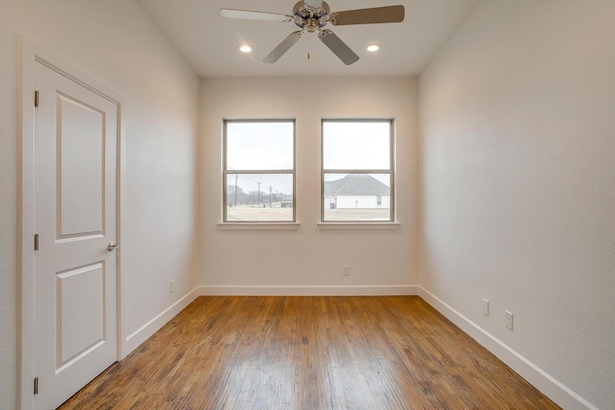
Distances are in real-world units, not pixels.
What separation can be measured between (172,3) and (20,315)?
252 centimetres

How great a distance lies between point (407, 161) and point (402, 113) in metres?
0.65

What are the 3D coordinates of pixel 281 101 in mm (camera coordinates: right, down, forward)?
(-342, -1374, 3798)

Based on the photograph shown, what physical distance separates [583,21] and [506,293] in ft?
5.85

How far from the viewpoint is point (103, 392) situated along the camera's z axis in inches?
71.3

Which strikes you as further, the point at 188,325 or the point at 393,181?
the point at 393,181

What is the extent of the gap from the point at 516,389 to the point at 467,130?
6.78 feet

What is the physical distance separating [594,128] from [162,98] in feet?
10.9

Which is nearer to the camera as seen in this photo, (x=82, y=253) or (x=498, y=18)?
(x=82, y=253)

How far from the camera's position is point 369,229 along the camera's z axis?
3.78 metres

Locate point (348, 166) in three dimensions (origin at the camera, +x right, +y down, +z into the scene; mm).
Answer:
(564, -524, 3907)

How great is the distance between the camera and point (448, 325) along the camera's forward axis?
2835 mm

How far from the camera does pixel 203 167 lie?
3.80 meters

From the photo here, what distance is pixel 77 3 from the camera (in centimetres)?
183

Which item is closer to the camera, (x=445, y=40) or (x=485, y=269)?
(x=485, y=269)

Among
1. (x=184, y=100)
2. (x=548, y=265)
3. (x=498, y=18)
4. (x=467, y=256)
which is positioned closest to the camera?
(x=548, y=265)

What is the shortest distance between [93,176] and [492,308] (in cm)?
315

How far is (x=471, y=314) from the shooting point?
2609mm

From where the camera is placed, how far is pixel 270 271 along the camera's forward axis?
378 centimetres

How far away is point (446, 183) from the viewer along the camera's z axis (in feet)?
10.1

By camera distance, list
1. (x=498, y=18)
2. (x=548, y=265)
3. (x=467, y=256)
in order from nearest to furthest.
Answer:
(x=548, y=265) < (x=498, y=18) < (x=467, y=256)

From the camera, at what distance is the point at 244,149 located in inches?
155

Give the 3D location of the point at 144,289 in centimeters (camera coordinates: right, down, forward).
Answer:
(-144, 75, 253)
